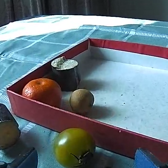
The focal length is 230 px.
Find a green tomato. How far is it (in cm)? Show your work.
Pixel: (74, 148)
Endpoints: (55, 157), (92, 138)
Apparent span = sqrt((92 - 55)^2 + (157 - 138)^2) = 42 px
Actual span ≈ 3.4 cm
Distance = focal length * actual span / apparent span = 230 * 3.4 / 42 = 18.6 cm
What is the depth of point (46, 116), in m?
0.22
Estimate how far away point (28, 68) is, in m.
0.37
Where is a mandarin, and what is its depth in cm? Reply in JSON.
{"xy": [42, 92], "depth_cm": 23.6}
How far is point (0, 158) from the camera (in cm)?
19.9
